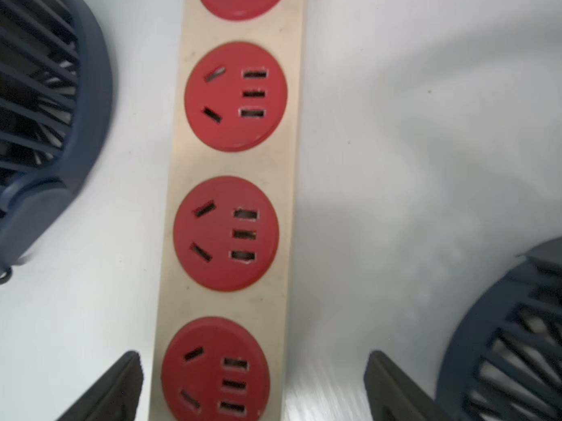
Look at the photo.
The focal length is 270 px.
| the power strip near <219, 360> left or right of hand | left |
